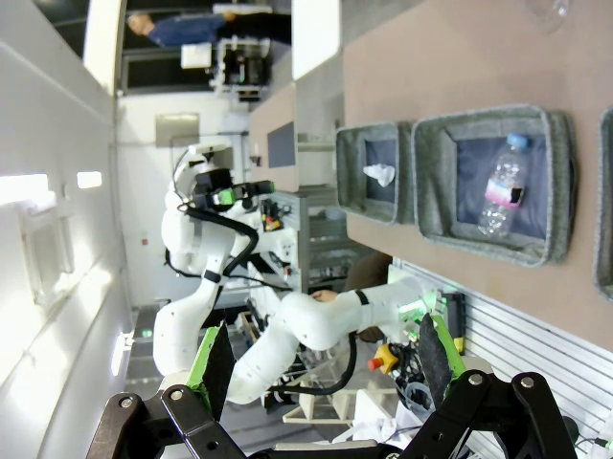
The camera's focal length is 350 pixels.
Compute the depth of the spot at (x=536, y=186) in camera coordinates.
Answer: 45.1 centimetres
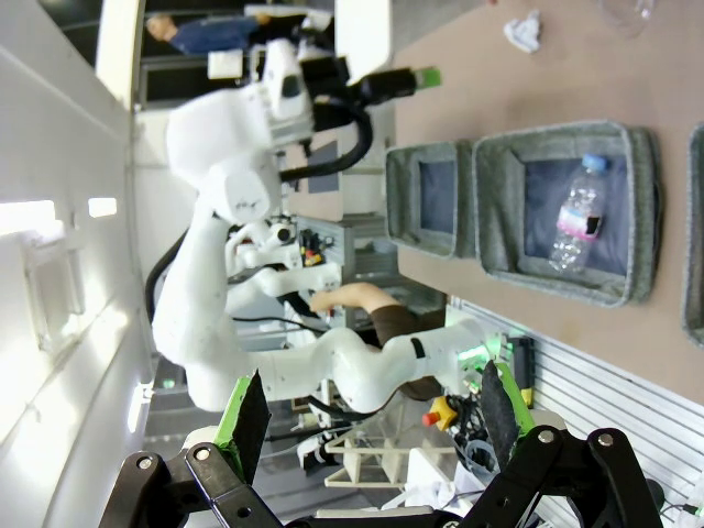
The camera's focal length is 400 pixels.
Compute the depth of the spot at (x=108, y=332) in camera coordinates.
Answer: 362.5 centimetres
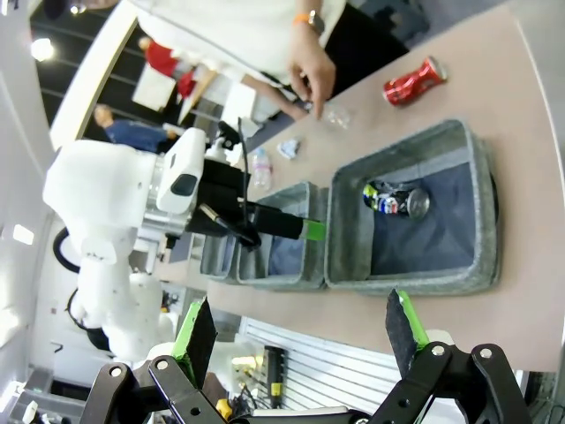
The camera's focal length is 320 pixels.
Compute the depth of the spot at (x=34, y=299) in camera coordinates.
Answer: 456.6 centimetres
